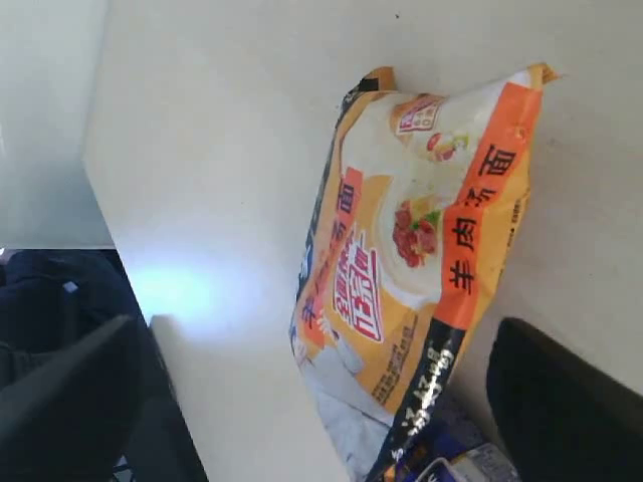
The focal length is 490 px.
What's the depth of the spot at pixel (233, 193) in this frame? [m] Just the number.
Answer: 0.435
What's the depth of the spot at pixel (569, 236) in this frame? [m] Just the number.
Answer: 0.208
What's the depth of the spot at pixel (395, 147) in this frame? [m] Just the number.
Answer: 0.189
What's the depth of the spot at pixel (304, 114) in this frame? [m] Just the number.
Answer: 0.357
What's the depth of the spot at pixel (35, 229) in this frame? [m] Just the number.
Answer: 0.909
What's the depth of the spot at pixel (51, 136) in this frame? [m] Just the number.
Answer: 0.829
